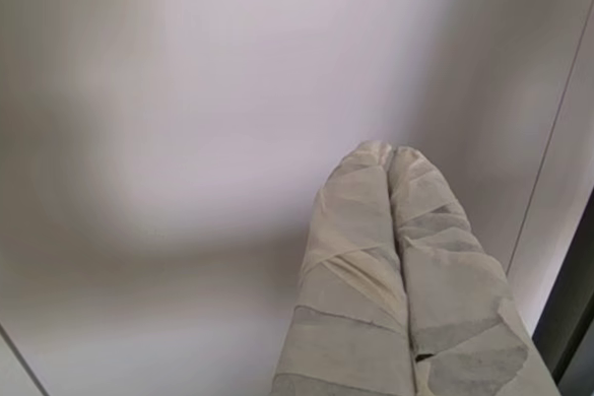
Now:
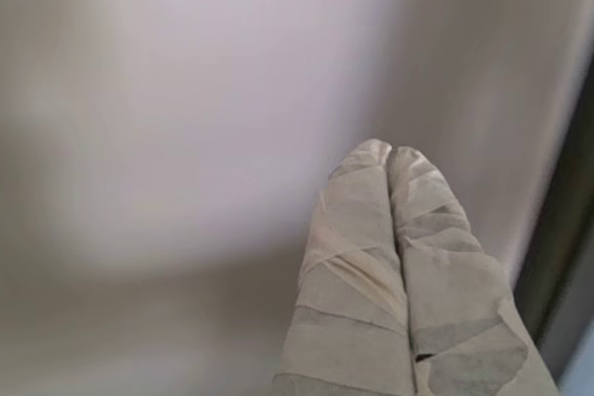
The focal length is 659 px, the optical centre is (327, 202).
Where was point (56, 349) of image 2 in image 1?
[104, 312]
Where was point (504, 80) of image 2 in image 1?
[561, 70]
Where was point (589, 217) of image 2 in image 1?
out of view
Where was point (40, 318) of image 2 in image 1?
[91, 280]
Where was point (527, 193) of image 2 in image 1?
[576, 187]
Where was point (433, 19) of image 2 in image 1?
[495, 4]
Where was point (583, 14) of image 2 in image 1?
out of view
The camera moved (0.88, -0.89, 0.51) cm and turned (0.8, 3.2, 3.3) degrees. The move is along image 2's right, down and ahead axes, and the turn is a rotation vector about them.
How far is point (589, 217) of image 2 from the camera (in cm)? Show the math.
Match in image 1: out of view, so can't triangulate
Estimated depth ≈ 62.1 cm
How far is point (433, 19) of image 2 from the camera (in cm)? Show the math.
Match in image 1: (495, 4)
Lens distortion: small
With the camera's turn undone = (495, 4) rotated by (-0.8, -3.2, -3.3) degrees = (445, 8)
Shift in x = 445 - 433 = 12 px
Pixels from centre = 445 - 327 = 118 px
Depth = (focal length * move right - pixels from centre * move ahead) / shift = (659 * 0.88 - 118 * 0.51) / 12 = (579.92 - 60.18) / 12 = 519.74 / 12 = 43.3 cm
